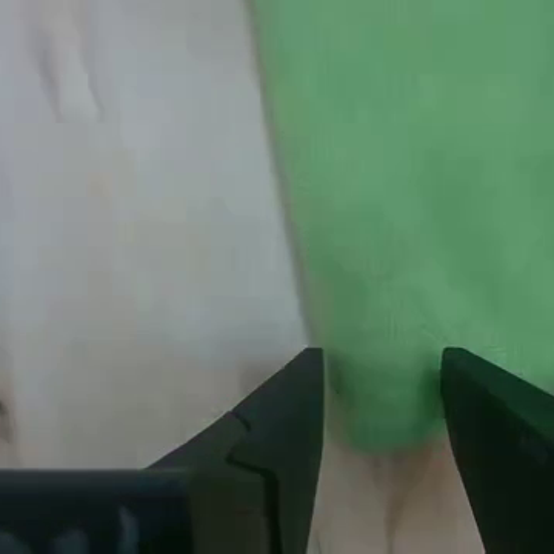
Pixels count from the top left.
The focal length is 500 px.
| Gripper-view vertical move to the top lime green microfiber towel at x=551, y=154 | Up. |
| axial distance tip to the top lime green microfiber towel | 0.05 m. |
